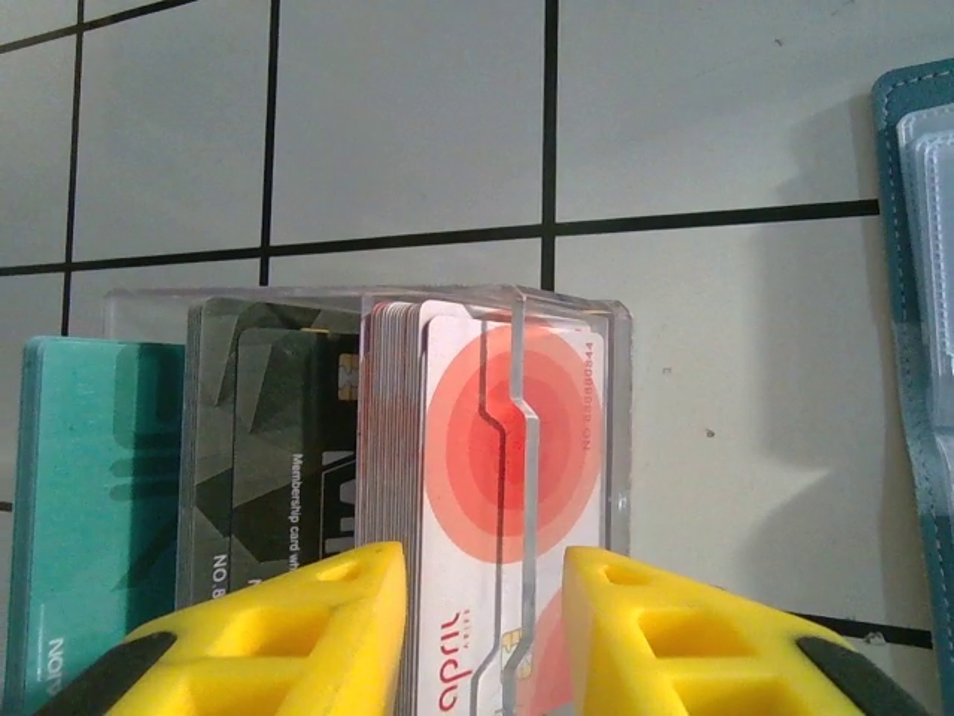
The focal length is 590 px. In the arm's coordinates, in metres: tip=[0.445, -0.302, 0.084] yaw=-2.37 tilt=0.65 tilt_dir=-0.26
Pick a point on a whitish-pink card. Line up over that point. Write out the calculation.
Whitish-pink card: pixel (447, 448)
Spot straight below the gripper: (537, 537)
Error right in the picture ≈ -0.014 m
Error up in the picture ≈ 0.019 m
Picture right, in the arm's axes = (cos(yaw), sin(yaw)) = (cos(-2.37), sin(-2.37)) = (-0.717, -0.697)
Picture up, in the arm's axes = (-sin(yaw), cos(yaw)) = (0.697, -0.717)
Move = error right * picture right + error up * picture up = -0.014 * (-0.717, -0.697) + 0.019 * (0.697, -0.717) = (0.023, -0.004) m
Goal = tip + move = (0.445, -0.302) + (0.023, -0.004) = (0.468, -0.306) m
Distance to move = sqrt(0.023^2 + (-0.004)^2) = 0.023 m
Already lined up (within 0.02 m)? 0.023 >= 0.02, so no
